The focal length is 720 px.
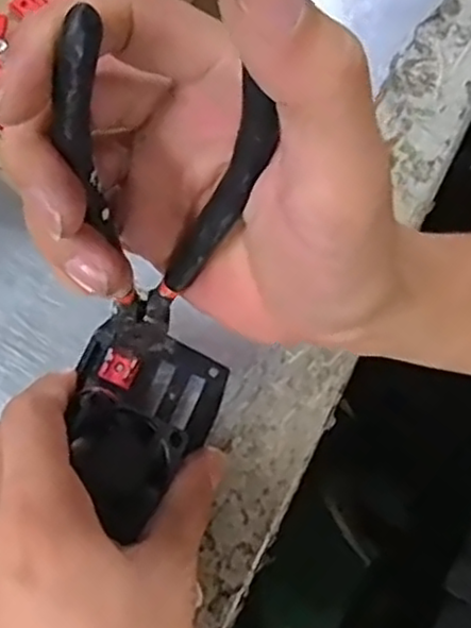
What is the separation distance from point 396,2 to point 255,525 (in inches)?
10.20

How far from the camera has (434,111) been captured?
34.5cm

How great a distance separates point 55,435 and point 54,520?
0.104 ft

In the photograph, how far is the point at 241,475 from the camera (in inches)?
11.74

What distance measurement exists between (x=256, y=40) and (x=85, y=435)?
0.170 meters

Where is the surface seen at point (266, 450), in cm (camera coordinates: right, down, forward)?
(1.2, 5.5, 30.2)

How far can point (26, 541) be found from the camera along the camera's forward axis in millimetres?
203

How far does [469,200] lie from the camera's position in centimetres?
95.8

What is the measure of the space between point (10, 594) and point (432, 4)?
0.323 metres

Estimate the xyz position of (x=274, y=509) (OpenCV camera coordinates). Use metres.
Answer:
(0.015, 0.077, 0.297)

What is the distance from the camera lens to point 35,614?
0.642 ft

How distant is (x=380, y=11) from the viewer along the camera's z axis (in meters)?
0.360

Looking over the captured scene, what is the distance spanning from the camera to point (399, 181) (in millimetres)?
336

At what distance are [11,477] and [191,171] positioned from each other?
0.352 feet

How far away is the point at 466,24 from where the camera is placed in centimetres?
35.8

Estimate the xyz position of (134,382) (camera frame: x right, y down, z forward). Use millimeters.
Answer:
(-40, 26, 282)

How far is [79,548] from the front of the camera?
20.4cm

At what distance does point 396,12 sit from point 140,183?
21.6 centimetres
